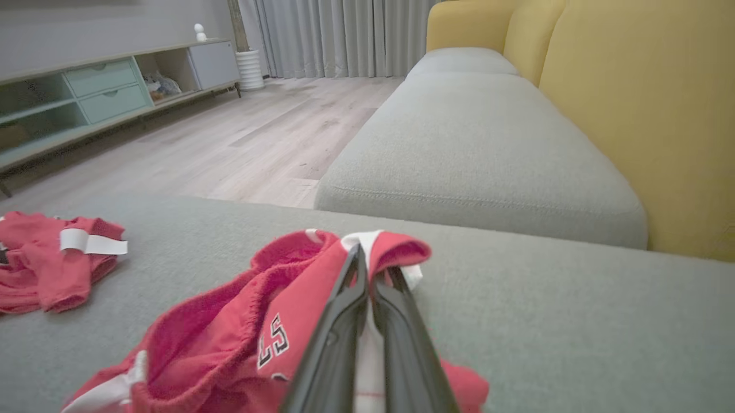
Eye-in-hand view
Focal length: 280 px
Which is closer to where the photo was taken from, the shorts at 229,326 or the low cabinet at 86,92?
shorts

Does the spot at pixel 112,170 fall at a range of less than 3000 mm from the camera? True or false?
True

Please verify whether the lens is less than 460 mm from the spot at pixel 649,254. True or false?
True

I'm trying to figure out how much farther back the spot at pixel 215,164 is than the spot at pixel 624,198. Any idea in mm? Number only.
1039

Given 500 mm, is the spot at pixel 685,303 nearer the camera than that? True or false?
True

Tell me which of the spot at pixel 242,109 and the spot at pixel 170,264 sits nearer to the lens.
spot at pixel 170,264

